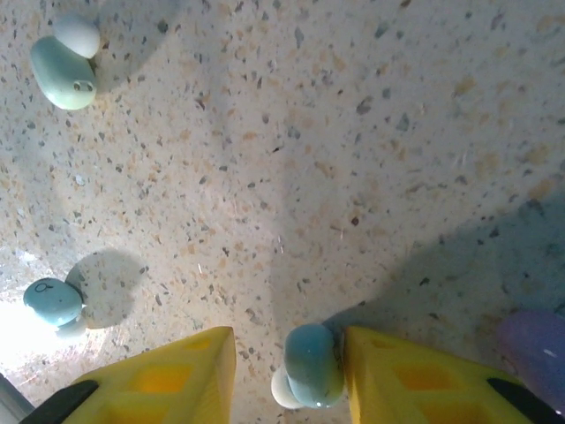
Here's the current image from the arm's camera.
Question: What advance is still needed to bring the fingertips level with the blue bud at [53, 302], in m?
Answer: 0.031 m more.

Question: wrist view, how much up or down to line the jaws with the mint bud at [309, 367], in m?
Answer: Target offset 0.003 m down.

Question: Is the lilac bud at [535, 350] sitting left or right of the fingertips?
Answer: The lilac bud at [535, 350]? right.

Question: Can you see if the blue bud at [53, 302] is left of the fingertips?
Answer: Yep.

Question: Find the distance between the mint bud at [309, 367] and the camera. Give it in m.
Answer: Estimated at 0.090 m.

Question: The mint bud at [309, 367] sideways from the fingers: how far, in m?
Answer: I'd say 0.005 m right.

